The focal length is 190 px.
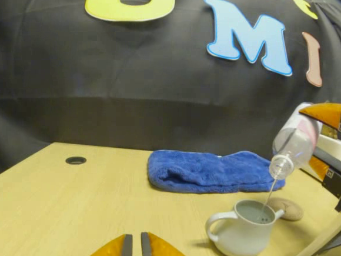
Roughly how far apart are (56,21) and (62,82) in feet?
0.856

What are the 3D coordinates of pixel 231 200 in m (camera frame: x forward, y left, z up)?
(0.363, -0.136, -0.168)

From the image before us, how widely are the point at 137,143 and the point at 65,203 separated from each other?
378 mm

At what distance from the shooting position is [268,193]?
1.326 ft

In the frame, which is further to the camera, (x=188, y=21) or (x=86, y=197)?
(x=188, y=21)

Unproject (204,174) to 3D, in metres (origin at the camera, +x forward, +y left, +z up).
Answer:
(0.415, -0.080, -0.119)

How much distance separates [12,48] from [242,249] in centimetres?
82.6

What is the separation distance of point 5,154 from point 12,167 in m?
0.246

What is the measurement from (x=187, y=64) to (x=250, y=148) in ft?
1.354

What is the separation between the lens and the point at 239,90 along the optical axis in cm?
64.0

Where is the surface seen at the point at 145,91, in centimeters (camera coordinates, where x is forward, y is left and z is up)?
(58.6, 7.7, 13.3)

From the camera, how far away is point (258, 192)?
0.408 metres

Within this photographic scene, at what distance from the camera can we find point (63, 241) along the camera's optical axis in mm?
170

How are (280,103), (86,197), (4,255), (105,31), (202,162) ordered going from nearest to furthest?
(4,255), (86,197), (202,162), (105,31), (280,103)

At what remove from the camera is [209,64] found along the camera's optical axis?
0.610m

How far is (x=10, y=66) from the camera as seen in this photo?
0.431 m

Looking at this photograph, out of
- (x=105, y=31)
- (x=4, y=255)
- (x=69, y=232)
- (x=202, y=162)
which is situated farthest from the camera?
(x=105, y=31)

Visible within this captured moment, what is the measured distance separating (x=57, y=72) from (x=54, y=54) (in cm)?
7.4

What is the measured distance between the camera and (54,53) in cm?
47.8

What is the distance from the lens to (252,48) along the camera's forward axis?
618mm

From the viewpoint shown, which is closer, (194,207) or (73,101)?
(194,207)

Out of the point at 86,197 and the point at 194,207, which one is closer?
the point at 86,197

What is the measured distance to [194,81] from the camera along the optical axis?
24.01 inches
